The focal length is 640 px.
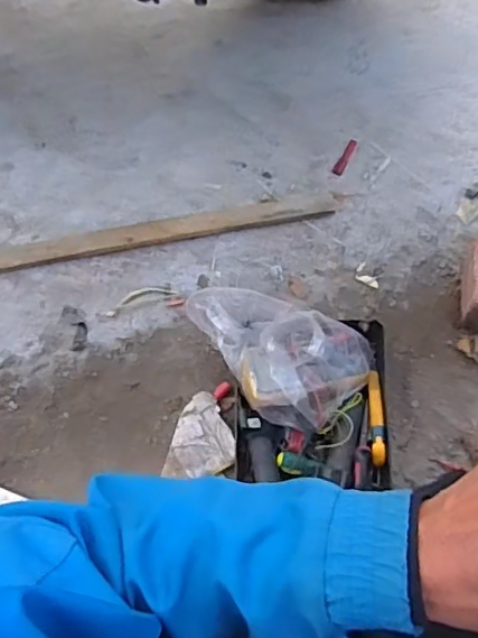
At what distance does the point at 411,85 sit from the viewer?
45.90 inches

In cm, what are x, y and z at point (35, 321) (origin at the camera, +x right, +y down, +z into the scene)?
(-32.8, 0.5, 106.3)

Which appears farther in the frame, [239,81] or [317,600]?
[239,81]

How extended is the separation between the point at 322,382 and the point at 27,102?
2.549 ft

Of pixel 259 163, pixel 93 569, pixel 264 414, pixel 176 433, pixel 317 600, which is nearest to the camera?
pixel 317 600

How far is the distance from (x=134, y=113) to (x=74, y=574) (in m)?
0.965

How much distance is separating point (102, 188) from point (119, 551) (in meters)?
0.836

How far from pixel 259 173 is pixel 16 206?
0.411 metres

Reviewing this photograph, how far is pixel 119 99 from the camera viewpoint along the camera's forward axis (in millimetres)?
1179

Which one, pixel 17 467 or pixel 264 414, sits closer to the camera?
pixel 264 414

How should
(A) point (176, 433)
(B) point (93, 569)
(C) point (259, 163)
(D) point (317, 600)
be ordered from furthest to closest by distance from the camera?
1. (C) point (259, 163)
2. (A) point (176, 433)
3. (B) point (93, 569)
4. (D) point (317, 600)

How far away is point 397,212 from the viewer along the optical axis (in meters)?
1.082

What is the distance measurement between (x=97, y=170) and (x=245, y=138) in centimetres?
26.0

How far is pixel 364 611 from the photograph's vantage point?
30.1 centimetres

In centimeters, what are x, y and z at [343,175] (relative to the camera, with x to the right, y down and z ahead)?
(18.0, -24.5, 110.3)

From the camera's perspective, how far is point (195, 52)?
47.50 inches

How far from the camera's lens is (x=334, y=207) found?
3.524 feet

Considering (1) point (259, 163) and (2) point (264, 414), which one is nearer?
(2) point (264, 414)

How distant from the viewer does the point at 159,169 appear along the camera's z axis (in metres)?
1.123

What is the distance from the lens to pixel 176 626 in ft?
1.110

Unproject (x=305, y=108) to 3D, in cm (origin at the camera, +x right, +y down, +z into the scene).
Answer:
(12.0, -37.5, 116.0)

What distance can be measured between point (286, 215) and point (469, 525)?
827 millimetres

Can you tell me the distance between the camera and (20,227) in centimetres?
108.9
